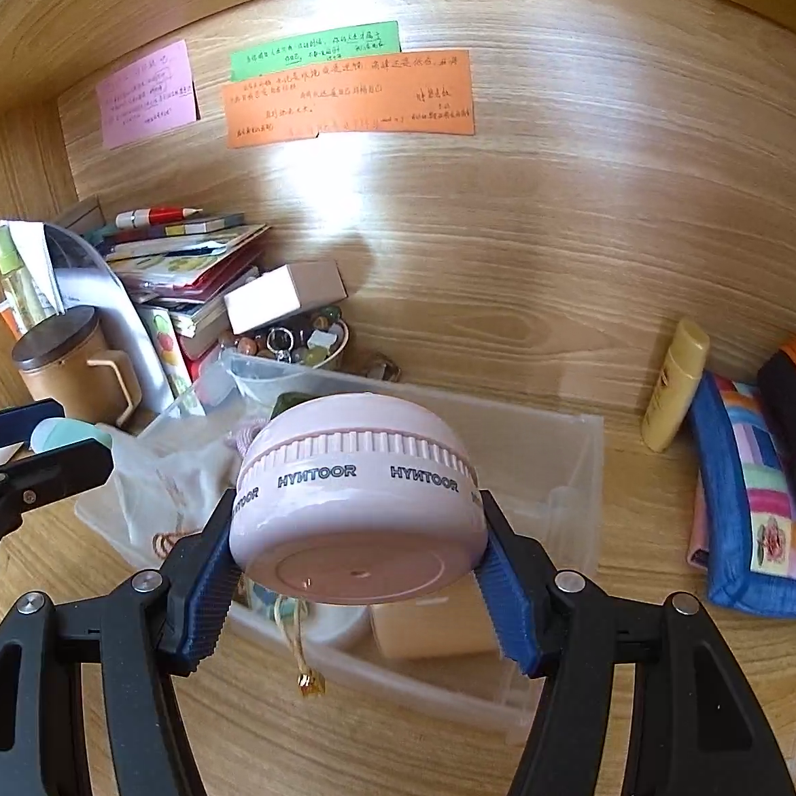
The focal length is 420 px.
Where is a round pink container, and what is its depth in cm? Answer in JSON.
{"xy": [359, 503], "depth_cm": 8.0}
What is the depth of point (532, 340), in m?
0.315
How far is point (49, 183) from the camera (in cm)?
35.8
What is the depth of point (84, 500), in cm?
19.7
